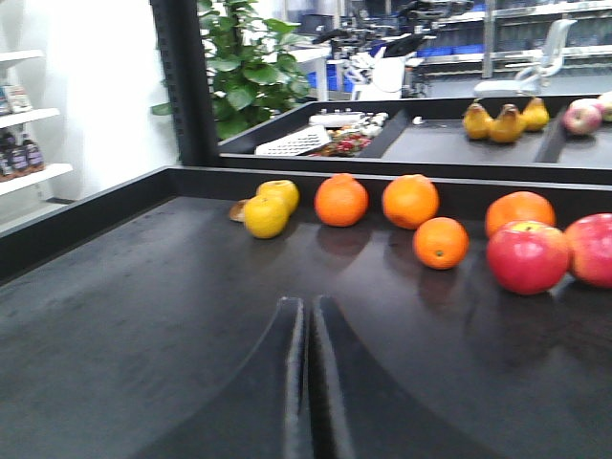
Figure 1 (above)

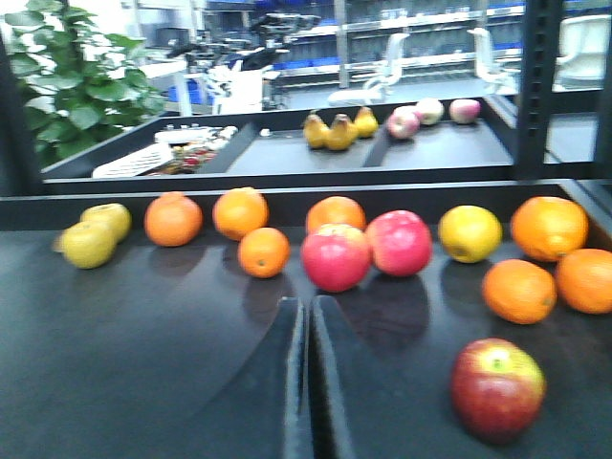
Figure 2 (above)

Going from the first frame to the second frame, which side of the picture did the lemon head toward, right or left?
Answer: right
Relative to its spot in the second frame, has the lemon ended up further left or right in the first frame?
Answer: left
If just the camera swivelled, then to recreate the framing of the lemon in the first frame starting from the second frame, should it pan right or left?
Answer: right
